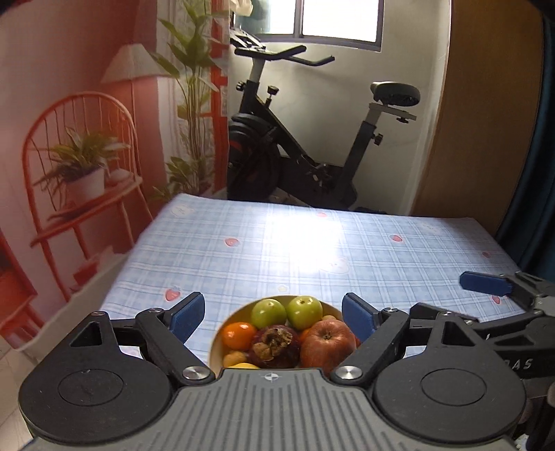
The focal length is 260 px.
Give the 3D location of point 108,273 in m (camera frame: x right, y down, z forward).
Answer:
(-0.543, 0.132, 0.711)

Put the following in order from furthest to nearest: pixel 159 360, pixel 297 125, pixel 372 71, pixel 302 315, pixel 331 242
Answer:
pixel 297 125, pixel 372 71, pixel 331 242, pixel 302 315, pixel 159 360

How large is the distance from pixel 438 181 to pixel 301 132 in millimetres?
812

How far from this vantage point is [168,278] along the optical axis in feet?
1.17

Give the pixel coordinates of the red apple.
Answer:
(328,343)

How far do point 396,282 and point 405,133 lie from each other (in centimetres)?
93.6

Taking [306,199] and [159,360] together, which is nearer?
[159,360]

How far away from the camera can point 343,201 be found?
41.96 inches

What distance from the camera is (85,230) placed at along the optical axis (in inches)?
23.88

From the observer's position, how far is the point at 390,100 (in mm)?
764

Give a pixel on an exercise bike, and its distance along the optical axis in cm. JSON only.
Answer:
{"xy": [300, 178], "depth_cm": 111.8}

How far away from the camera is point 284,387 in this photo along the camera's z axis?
0.05 meters

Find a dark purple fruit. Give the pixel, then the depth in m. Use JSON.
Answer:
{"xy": [276, 343], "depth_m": 0.234}

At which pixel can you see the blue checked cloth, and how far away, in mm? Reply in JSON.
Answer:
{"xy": [312, 250], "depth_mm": 426}

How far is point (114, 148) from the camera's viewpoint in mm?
609

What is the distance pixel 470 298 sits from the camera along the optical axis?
0.33m

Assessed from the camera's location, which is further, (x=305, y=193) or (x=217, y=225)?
(x=305, y=193)

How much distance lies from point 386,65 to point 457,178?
0.74 meters

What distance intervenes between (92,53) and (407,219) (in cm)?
87.6

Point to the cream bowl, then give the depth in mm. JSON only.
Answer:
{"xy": [216, 342], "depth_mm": 257}

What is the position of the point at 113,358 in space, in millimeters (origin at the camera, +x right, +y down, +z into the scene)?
(-46, 35, 57)

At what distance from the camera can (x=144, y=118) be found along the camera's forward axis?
65.2 cm
